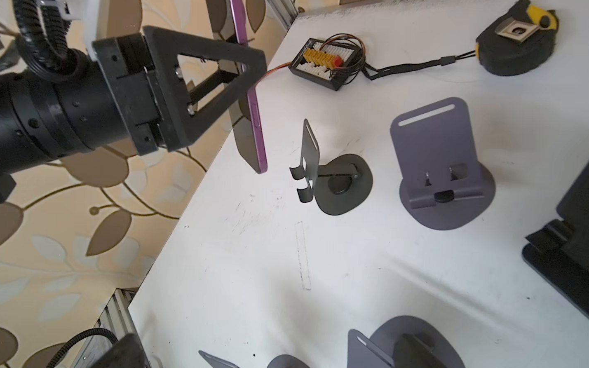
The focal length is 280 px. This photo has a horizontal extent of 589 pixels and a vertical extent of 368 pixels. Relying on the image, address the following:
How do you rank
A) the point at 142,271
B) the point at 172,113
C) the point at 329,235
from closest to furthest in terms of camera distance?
the point at 172,113
the point at 329,235
the point at 142,271

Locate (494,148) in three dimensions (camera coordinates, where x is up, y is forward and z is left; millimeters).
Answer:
(34, 308, -204)

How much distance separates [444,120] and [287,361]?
292 mm

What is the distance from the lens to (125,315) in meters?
0.53

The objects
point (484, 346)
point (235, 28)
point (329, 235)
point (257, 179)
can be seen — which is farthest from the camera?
point (257, 179)

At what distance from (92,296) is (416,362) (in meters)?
0.70

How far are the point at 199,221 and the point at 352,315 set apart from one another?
34.3 centimetres

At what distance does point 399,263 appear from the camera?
30.8 cm

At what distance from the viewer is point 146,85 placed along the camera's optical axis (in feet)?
0.52

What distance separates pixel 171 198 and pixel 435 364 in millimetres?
639

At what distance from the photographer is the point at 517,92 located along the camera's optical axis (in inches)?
12.58

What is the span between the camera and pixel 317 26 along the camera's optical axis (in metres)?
0.58

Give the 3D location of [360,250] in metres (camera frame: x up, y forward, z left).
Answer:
(-0.074, 0.336, -0.077)

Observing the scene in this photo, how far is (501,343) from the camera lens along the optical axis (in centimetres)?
24.1

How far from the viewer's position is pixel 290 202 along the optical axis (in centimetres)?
42.7

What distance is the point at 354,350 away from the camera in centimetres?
21.8

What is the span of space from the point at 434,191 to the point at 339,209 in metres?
0.13

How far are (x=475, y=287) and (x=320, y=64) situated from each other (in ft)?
1.26

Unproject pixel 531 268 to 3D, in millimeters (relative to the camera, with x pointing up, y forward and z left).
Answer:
(-68, 252, -198)

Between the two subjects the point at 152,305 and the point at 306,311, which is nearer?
the point at 306,311

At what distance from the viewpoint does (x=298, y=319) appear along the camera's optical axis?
1.116 ft

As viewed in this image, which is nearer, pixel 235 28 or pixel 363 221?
pixel 235 28

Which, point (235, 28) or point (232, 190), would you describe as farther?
point (232, 190)
